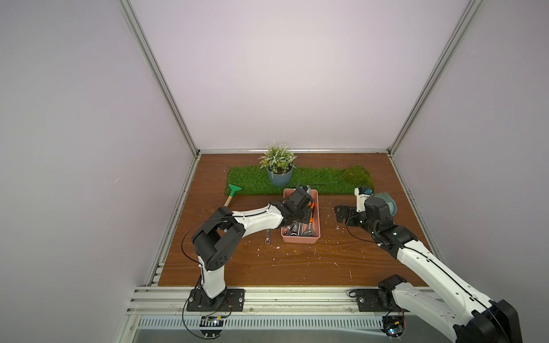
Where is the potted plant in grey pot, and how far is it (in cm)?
(278, 159), 94.7 cm
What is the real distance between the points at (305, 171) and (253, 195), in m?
0.305
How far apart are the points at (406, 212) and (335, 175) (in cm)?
37.0
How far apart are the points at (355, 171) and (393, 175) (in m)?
0.246
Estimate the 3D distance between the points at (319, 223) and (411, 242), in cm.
36.1
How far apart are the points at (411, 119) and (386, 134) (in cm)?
14.7
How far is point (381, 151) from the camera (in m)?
1.261
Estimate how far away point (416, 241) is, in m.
0.547
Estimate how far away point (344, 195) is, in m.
1.040
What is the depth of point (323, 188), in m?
1.047
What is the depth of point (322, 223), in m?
0.950
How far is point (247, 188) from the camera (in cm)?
105.5
